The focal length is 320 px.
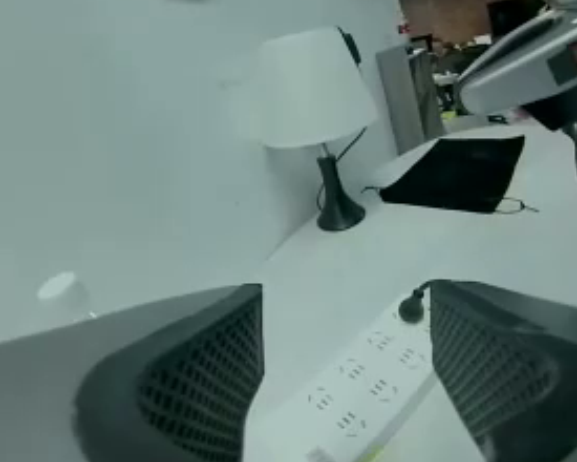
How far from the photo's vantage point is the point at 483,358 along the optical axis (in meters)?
0.073

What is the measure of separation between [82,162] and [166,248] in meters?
0.150

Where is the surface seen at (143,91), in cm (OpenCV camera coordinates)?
(-19.2, -16.7, 37.1)

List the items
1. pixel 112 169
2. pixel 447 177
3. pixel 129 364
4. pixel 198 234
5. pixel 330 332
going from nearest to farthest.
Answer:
1. pixel 129 364
2. pixel 112 169
3. pixel 330 332
4. pixel 198 234
5. pixel 447 177

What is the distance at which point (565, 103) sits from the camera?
0.166m

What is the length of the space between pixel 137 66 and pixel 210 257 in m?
0.283

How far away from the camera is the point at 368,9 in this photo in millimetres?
1086

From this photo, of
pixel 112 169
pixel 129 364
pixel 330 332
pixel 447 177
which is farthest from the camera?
pixel 447 177

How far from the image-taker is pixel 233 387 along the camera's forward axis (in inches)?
3.85

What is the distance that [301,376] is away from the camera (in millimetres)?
366

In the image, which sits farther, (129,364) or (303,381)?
(303,381)

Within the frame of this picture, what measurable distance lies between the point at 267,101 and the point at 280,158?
0.530 ft

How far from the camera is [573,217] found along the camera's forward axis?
367 mm

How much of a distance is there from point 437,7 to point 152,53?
192.69 inches

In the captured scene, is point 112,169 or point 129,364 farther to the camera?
point 112,169

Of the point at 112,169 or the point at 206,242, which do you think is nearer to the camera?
the point at 112,169

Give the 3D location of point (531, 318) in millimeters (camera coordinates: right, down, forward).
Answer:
(55, 24, 63)

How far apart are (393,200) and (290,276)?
0.843 feet

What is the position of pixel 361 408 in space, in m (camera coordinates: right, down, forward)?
(0.059, 0.163, 0.281)

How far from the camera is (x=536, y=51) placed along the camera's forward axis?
125 millimetres

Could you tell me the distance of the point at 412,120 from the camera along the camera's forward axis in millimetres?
1235

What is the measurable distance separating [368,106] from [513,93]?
347 mm

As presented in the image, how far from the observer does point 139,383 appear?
6.1 centimetres
